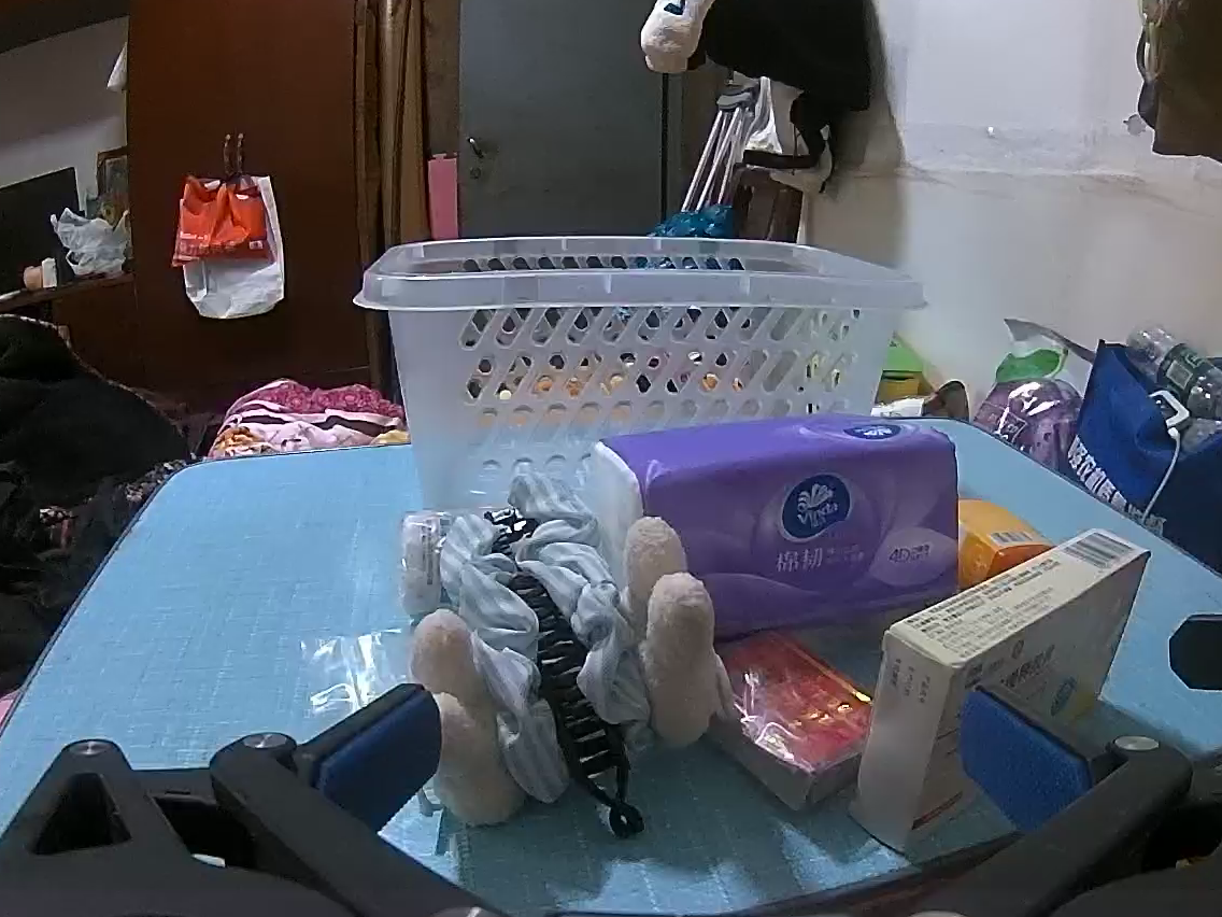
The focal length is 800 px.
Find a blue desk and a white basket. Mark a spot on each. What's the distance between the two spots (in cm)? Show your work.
Blue desk: pixel (226, 563), depth: about 34.6 cm
White basket: pixel (640, 358), depth: about 37.8 cm
Gap in the image plane: about 22.7 cm
Depth gap = 37.8 - 34.6 = 3.2 cm
Straight-line distance = sqrt(gap in the image plane^2 + depth gap^2) = sqrt(22.7^2 + 3.2^2) = 22.9 cm
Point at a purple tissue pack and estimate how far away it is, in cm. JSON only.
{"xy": [785, 520], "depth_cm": 27.4}
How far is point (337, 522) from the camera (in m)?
0.395
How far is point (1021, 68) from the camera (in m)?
1.022
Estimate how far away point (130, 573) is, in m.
0.327
